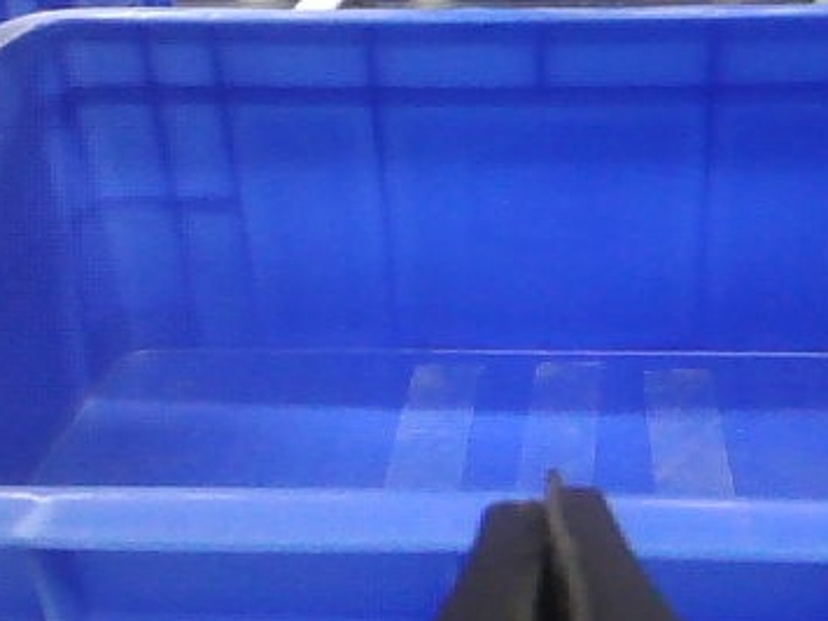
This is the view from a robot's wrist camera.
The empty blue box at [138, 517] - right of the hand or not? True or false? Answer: false
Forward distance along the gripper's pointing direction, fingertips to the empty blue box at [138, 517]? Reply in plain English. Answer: Counting only the direction the gripper points, the empty blue box at [138, 517] is ahead of the jaw tips by 6 centimeters.
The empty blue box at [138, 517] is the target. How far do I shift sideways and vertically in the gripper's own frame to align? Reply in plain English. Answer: To center the empty blue box at [138, 517] on the tool axis, the gripper moves 7 centimeters left and 3 centimeters down.
